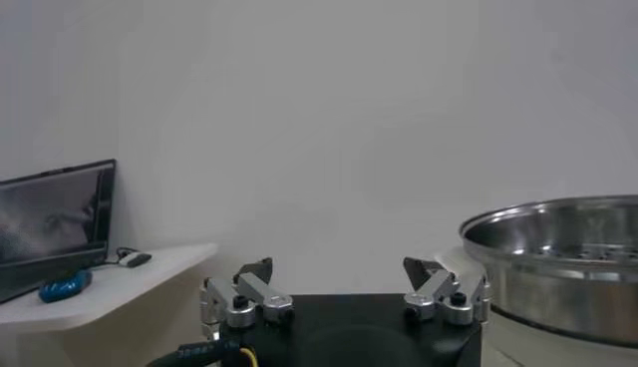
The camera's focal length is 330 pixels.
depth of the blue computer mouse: 18.1 inches
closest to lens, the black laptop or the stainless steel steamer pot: the stainless steel steamer pot
